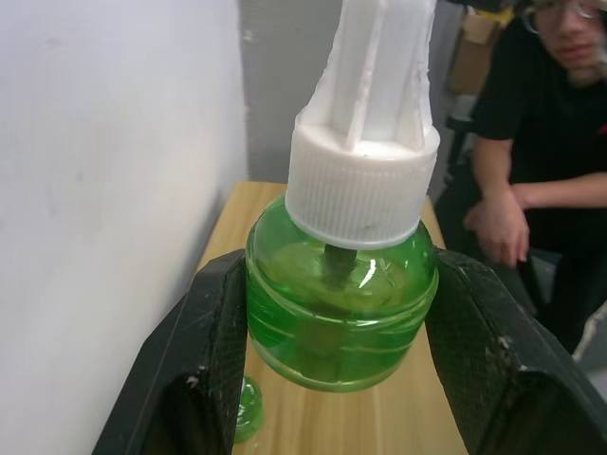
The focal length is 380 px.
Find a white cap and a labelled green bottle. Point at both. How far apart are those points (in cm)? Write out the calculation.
White cap: at (365, 146), depth ≈ 5.9 cm
Labelled green bottle: at (338, 313), depth ≈ 6.9 cm
Gap across the image ≈ 2.9 cm
Depth gap = 6.9 - 5.9 = 1.0 cm
Total distance = sqrt(gap across the image^2 + depth gap^2) = sqrt(2.9^2 + 1.0^2) = 3.1 cm
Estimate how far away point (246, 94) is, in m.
0.636
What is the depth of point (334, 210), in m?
0.063
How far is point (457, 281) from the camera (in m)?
0.072
